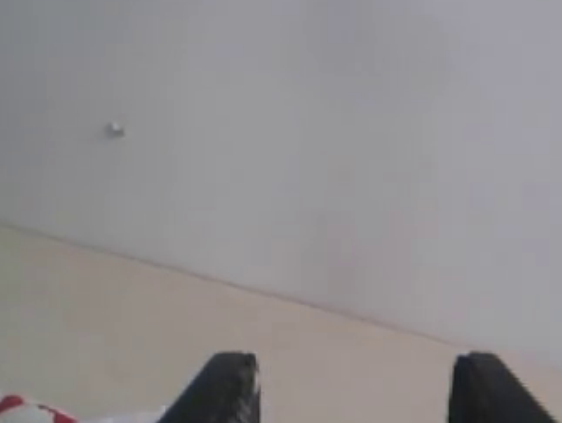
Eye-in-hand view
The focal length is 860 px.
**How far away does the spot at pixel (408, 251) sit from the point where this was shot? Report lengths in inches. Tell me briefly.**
27.7 in from the camera.

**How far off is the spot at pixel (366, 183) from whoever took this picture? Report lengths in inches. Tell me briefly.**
I'd estimate 27.2 in.

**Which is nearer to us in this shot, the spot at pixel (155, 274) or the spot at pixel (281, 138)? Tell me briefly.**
Looks like the spot at pixel (281, 138).

